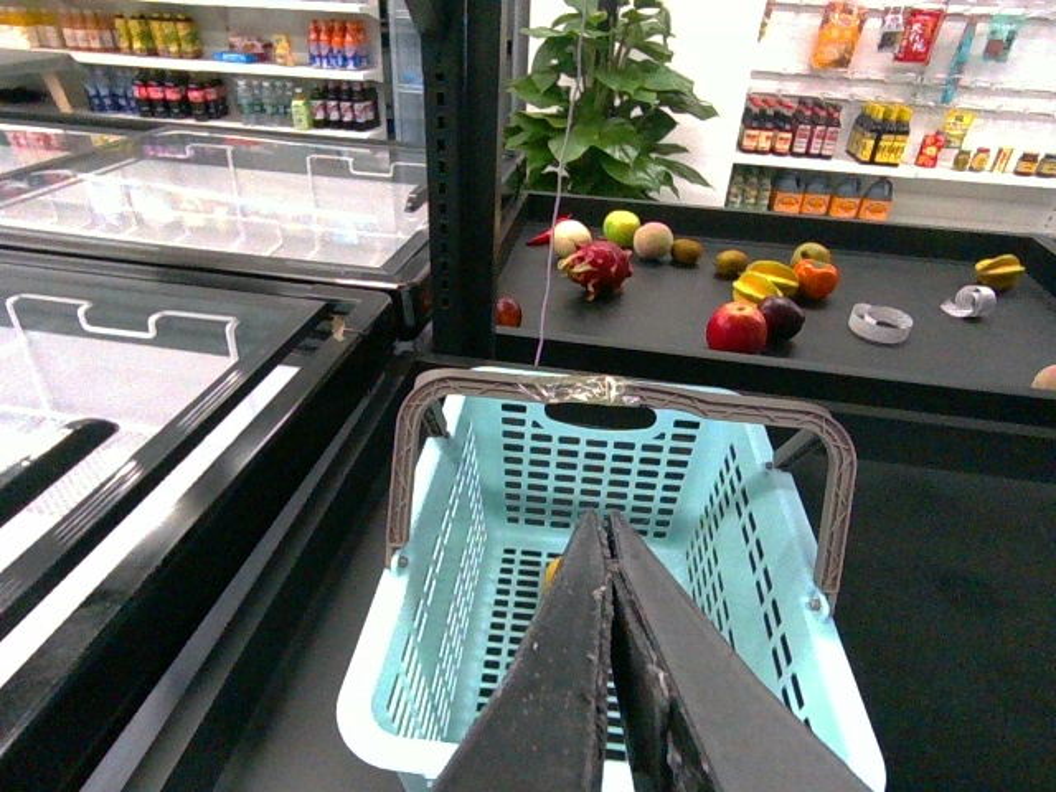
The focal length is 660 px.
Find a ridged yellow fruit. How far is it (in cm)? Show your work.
Location: (753, 287)
Edge pixels: (735, 283), (780, 295)
Apparent size = sqrt((780 - 735)^2 + (295 - 283)^2) = 47 px
True size: about 8.6 cm
Distance from the camera = focal length * true size / apparent size = 660 * 8.6 / 47 = 120.8 cm
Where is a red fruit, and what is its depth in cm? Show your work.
Location: (738, 322)
Edge pixels: (707, 328), (766, 328)
Apparent size = 766 - 707 = 59 px
True size: about 9.5 cm
Distance from the camera = focal length * true size / apparent size = 660 * 9.5 / 59 = 106.3 cm
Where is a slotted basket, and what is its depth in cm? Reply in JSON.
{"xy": [500, 485], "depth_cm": 70.4}
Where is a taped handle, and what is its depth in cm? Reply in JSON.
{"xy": [614, 391], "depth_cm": 40.6}
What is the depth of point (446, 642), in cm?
53.4
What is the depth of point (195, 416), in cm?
63.7
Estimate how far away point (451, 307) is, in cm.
90.7
